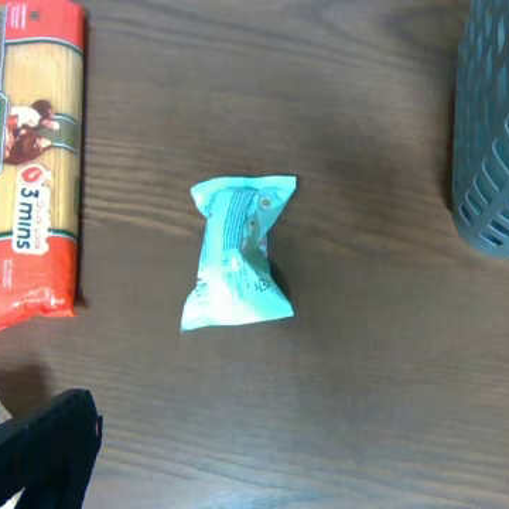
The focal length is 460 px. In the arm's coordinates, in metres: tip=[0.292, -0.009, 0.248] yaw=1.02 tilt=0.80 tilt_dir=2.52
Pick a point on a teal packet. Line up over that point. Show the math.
Teal packet: at (235, 297)
Spot straight below the gripper: (298, 418)
Error right in the picture ≈ -0.048 m
Error up in the picture ≈ 0.080 m
Picture right, in the arm's axes = (cos(yaw), sin(yaw)) = (cos(1.02), sin(1.02)) = (0.523, 0.852)
Picture up, in the arm's axes = (-sin(yaw), cos(yaw)) = (-0.852, 0.523)
Move = error right × picture right + error up × picture up = -0.048 × (0.523, 0.852) + 0.080 × (-0.852, 0.523) = (-0.093, 0.001) m
New position = tip + move = (0.292, -0.009) + (-0.093, 0.001) = (0.199, -0.008) m
Length of the move = √((-0.093)² + 0.001²) = 0.093 m
Lined up before the move (within 0.02 m)? 0.093 ≥ 0.02, so no
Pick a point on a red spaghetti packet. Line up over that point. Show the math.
Red spaghetti packet: at (16, 256)
Spot straight below the gripper: (298, 418)
Error right in the picture ≈ -0.209 m
Error up in the picture ≈ 0.109 m
Picture right, in the arm's axes = (cos(yaw), sin(yaw)) = (cos(1.02), sin(1.02)) = (0.523, 0.852)
Picture up, in the arm's axes = (-sin(yaw), cos(yaw)) = (-0.852, 0.523)
Move = error right × picture right + error up × picture up = -0.209 × (0.523, 0.852) + 0.109 × (-0.852, 0.523) = (-0.202, -0.121) m
New position = tip + move = (0.292, -0.009) + (-0.202, -0.121) = (0.090, -0.130) m
Length of the move = √((-0.202)² + (-0.121)²) = 0.235 m
Lined up before the move (within 0.02 m)? 0.235 ≥ 0.02, so no
